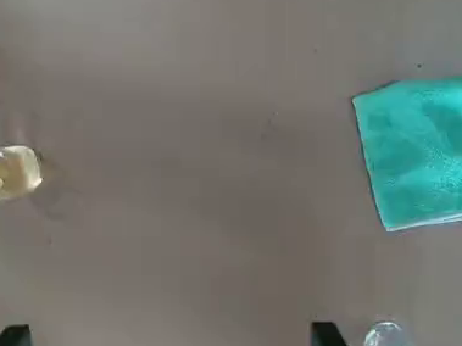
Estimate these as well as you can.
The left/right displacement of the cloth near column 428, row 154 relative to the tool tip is 23 centimeters right.
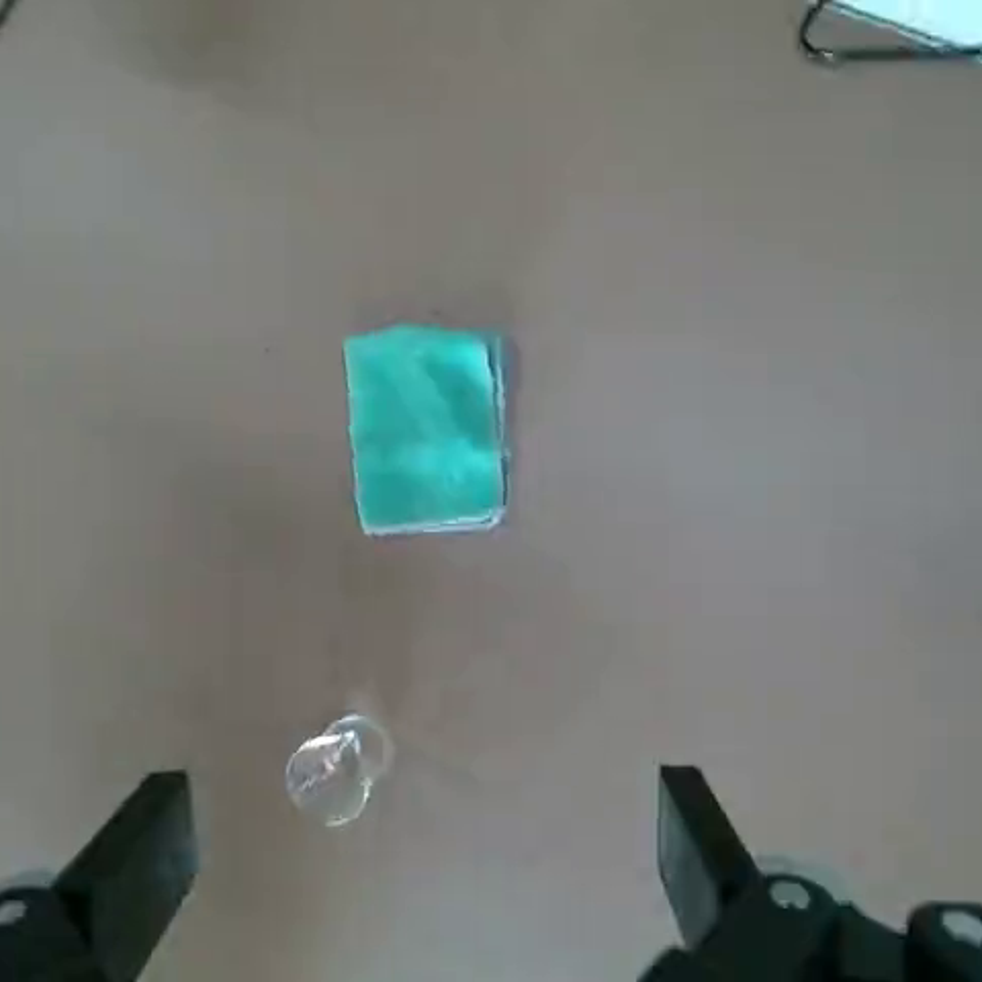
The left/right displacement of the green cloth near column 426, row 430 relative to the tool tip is 3 centimeters left.
